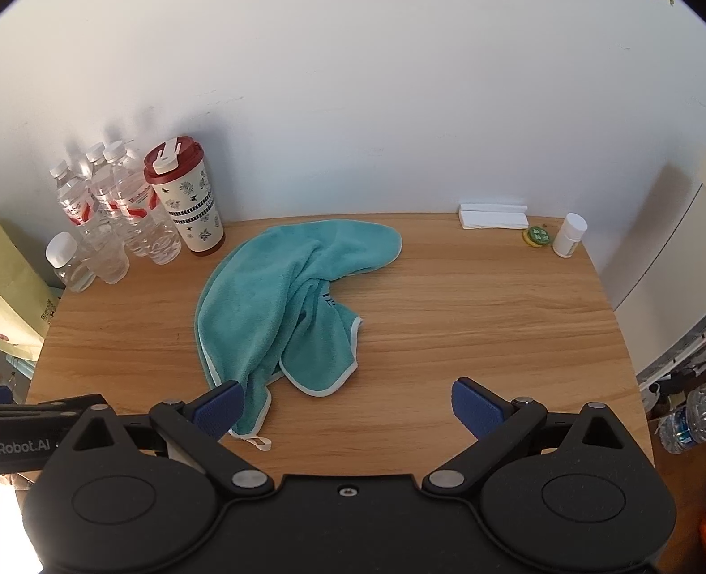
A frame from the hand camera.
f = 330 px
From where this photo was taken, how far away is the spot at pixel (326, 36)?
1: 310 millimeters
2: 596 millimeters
1

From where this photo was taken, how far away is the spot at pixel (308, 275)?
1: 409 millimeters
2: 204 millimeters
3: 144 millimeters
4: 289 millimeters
1

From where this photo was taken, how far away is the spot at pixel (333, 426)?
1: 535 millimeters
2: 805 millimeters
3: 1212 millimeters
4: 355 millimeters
4

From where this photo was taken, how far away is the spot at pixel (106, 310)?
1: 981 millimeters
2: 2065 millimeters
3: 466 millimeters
3

